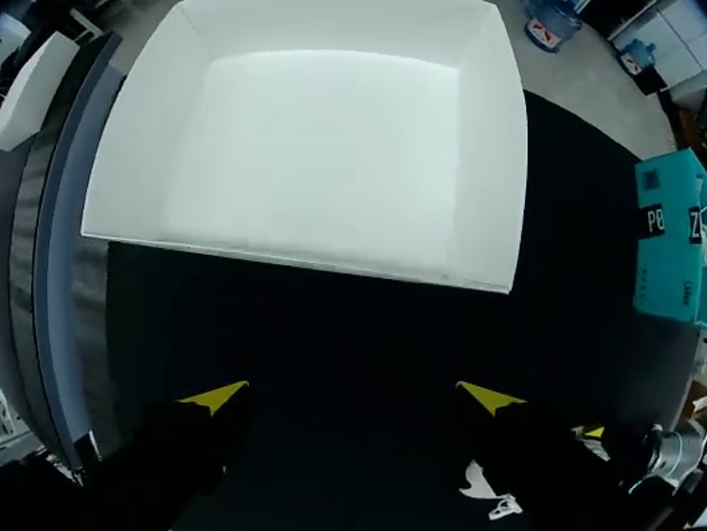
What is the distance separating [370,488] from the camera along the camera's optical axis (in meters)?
0.320

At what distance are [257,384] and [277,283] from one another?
0.432 ft

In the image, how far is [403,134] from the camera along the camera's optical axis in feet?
1.033

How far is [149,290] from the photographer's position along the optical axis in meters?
0.318

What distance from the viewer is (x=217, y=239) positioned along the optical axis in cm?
31.6

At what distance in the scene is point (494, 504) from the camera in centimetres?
32.0

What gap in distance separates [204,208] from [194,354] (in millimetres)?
190

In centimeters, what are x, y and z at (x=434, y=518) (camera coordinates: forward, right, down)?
(32.0, 13.8, 42.4)

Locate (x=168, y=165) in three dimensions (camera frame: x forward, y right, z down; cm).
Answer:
(29.8, -24.3, -13.5)

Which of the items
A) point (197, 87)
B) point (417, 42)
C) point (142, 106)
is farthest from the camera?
point (197, 87)

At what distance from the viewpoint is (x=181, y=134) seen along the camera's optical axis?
1.014ft

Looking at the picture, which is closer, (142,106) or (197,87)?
(142,106)

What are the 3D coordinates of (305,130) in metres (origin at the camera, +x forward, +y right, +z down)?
(0.315, -0.058, -0.165)

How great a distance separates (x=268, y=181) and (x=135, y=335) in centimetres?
29.9

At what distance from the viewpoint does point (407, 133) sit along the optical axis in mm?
315

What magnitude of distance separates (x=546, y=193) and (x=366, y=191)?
253mm

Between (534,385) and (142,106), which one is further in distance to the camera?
(534,385)

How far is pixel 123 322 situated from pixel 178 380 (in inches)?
5.04

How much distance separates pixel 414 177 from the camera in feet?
1.035

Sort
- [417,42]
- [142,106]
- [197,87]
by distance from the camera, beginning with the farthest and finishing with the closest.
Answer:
1. [197,87]
2. [417,42]
3. [142,106]

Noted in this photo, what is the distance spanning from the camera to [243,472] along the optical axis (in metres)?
0.321

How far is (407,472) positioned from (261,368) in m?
0.255

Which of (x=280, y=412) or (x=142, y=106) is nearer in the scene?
(x=142, y=106)
